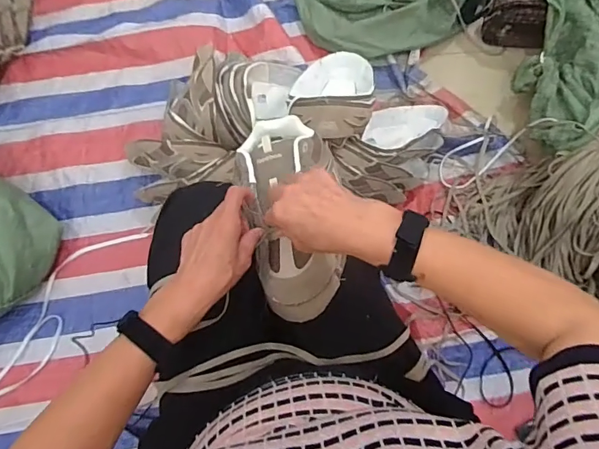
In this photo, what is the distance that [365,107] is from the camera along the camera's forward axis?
31.01 inches

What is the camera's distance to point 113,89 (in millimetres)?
982

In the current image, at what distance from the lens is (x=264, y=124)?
0.584 metres

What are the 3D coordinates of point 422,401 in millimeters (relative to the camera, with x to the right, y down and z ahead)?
(133, 190, 487)

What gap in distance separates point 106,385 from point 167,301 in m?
0.094

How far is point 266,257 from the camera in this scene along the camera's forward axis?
21.23 inches

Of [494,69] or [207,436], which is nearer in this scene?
[207,436]

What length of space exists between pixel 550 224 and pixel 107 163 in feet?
2.893

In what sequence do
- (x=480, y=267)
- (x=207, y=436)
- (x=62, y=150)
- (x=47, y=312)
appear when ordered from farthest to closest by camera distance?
(x=62, y=150) → (x=47, y=312) → (x=207, y=436) → (x=480, y=267)

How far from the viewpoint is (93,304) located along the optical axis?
88.4 centimetres

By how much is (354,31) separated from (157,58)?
466 mm

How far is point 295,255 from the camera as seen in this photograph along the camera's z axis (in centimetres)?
50.9

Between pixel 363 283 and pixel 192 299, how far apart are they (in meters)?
0.248

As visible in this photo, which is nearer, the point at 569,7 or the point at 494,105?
the point at 569,7

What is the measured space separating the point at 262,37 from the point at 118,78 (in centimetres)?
35.3

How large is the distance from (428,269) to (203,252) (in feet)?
0.747

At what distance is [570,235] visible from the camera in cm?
76.1

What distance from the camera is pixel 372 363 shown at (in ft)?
1.638

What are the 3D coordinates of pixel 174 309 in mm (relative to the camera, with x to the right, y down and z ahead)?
(-124, 84, 441)

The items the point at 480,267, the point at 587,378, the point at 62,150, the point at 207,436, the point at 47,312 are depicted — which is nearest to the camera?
the point at 587,378

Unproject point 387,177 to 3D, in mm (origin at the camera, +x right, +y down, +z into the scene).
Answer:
(171, -92, 845)

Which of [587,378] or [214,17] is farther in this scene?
[214,17]

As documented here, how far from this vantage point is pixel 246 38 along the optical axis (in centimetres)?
101.8
